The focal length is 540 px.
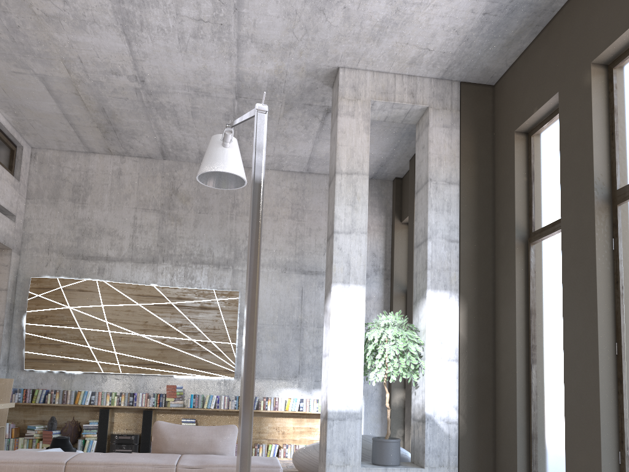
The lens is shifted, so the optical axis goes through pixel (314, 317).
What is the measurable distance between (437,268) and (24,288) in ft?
22.3

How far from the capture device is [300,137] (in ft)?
28.0

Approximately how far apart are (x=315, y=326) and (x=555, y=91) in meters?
5.41

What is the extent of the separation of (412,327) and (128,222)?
5.48 meters

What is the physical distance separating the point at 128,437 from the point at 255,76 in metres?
5.77

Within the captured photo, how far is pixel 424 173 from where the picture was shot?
6.73m

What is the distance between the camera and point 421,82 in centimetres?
671

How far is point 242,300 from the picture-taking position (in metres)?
9.49

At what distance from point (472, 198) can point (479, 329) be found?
5.27 ft

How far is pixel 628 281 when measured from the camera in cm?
456

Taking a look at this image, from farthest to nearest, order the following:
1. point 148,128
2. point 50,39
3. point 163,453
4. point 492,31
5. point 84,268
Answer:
point 84,268, point 148,128, point 50,39, point 492,31, point 163,453

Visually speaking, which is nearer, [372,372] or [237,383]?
[372,372]

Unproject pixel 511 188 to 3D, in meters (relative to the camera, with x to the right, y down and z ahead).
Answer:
(2.28, -1.49, 6.23)

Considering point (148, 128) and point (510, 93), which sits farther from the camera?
point (148, 128)

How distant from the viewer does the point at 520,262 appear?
19.9 feet

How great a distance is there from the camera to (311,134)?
8.39 m

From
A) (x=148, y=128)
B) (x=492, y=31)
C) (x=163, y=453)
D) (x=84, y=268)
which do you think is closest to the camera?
(x=163, y=453)

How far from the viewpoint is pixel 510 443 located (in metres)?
5.94

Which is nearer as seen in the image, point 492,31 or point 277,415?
point 492,31

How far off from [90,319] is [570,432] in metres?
7.23

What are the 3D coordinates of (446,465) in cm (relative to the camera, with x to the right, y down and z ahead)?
(152, 170, 619)

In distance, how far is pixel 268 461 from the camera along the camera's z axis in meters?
3.35

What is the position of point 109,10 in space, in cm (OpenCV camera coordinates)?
(-218, -326, 572)
